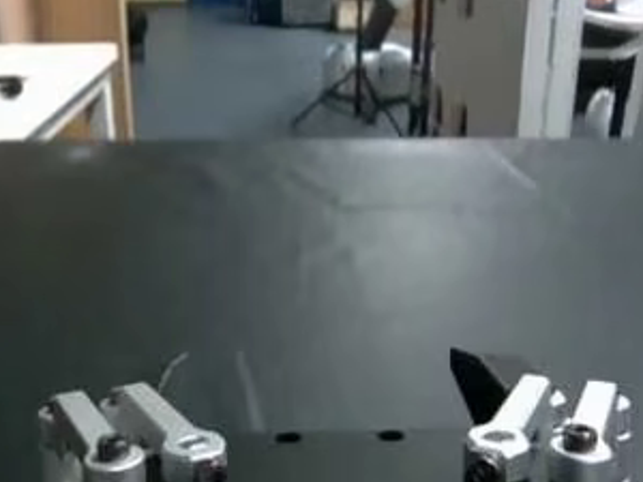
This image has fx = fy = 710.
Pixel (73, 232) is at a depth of 20.0 inches.
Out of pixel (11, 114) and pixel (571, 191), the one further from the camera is pixel (11, 114).
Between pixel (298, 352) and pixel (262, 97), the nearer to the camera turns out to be pixel (298, 352).
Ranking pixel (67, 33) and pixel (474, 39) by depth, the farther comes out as pixel (67, 33).
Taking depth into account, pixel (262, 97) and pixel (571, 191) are 142.4 inches apart.
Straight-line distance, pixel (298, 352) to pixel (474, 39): 56.4 inches.
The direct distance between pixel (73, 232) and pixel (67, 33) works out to 74.8 inches.
